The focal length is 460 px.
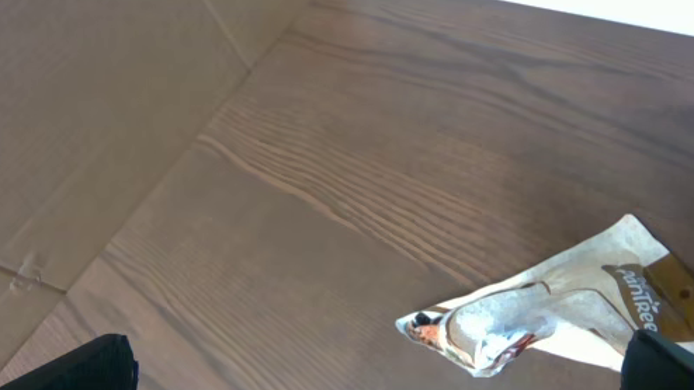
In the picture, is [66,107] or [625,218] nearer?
[625,218]

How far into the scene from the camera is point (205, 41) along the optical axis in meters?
0.58

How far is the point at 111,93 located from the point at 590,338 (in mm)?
525

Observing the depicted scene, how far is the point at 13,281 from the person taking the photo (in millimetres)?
499

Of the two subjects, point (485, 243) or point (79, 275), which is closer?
point (485, 243)

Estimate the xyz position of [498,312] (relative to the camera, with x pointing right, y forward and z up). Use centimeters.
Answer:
(11.7, 34.9, -9.1)

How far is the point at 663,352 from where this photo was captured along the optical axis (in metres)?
0.08

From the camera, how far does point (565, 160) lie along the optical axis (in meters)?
0.44

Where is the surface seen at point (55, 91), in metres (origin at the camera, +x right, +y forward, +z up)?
(-0.298, 0.467, 0.106)

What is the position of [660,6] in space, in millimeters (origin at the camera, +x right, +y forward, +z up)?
(322, 463, 194)

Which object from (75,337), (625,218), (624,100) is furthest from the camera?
(75,337)

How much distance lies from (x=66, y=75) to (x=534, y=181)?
1.589 feet

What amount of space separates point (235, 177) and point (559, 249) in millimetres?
372

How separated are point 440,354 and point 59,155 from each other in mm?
441

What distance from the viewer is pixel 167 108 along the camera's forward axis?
57.3 cm

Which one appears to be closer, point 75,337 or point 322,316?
point 322,316

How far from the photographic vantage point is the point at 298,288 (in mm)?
465

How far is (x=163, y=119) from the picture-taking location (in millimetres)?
573

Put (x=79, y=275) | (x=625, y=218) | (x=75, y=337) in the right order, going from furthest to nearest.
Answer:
1. (x=79, y=275)
2. (x=75, y=337)
3. (x=625, y=218)

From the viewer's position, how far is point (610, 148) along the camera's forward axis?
435mm

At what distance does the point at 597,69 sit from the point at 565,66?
0.03 meters

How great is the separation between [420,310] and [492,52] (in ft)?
1.06

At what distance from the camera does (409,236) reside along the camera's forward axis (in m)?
0.46
